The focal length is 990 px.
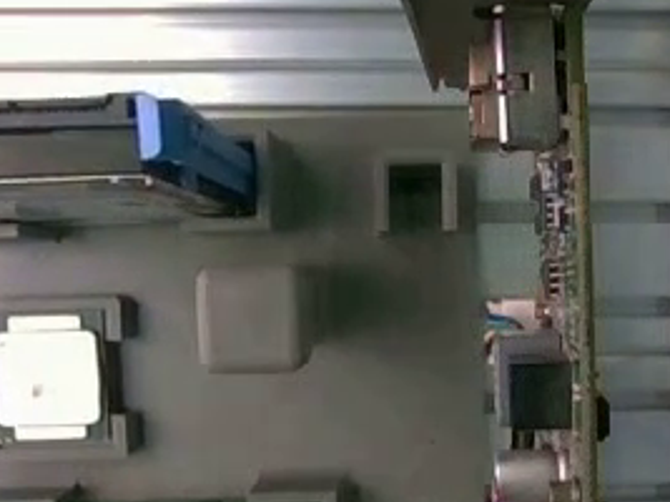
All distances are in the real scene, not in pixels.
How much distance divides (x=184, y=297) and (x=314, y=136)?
85 mm

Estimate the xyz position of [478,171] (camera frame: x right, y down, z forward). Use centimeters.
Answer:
(6.0, -3.3, 41.1)

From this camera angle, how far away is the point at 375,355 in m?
0.410

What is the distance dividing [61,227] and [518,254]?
0.186 m

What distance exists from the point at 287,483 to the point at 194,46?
0.604ft

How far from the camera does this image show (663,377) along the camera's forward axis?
1.320ft

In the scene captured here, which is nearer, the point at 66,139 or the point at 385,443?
the point at 66,139

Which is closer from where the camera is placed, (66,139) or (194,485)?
(66,139)

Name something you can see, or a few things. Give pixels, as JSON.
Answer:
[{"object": "gpu", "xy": [578, 352]}]

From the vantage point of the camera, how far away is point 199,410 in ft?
1.365

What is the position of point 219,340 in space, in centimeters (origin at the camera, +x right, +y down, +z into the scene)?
(-3.1, 2.5, 27.4)

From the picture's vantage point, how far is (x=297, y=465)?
1.353 feet

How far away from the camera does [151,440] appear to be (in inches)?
16.45

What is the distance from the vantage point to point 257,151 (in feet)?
1.240

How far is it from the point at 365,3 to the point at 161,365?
171mm

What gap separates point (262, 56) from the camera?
0.423m

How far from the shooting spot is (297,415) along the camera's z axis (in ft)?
1.355
